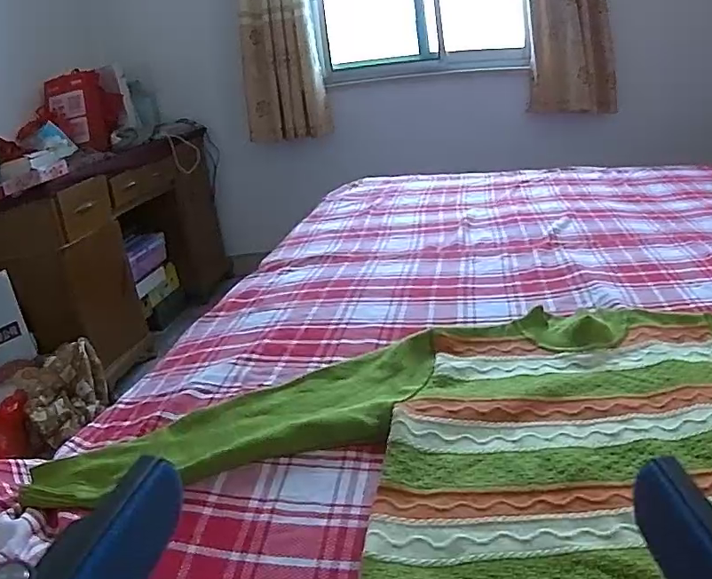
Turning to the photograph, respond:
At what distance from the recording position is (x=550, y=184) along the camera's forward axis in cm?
126.1

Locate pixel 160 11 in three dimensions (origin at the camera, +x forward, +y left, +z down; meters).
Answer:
(2.221, 0.951, -1.310)

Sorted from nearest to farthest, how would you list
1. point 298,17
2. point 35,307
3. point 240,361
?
point 240,361 → point 35,307 → point 298,17

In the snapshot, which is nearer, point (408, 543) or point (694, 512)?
point (694, 512)

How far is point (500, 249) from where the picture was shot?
861 millimetres

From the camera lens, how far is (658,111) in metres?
1.928

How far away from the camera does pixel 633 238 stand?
837 mm

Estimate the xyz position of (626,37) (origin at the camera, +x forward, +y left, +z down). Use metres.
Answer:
(1.849, -1.081, -1.045)

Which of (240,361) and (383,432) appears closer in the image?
(383,432)

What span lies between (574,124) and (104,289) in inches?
75.35

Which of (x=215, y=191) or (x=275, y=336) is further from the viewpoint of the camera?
(x=215, y=191)

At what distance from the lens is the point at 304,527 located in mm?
298

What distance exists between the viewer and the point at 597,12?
1.798m

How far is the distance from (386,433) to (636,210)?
2.856 feet

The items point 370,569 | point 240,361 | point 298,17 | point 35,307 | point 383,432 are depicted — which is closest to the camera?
point 370,569

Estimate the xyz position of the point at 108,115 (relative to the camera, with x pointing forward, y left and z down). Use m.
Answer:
(2.105, 1.085, -0.751)

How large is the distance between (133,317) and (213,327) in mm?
1282

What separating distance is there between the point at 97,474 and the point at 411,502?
0.773 ft

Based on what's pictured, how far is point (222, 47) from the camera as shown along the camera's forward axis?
7.352 ft

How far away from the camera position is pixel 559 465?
31.2 centimetres

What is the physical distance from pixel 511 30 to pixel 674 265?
5.737 ft

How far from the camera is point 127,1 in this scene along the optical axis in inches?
87.38

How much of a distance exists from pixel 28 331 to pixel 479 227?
1.544 metres
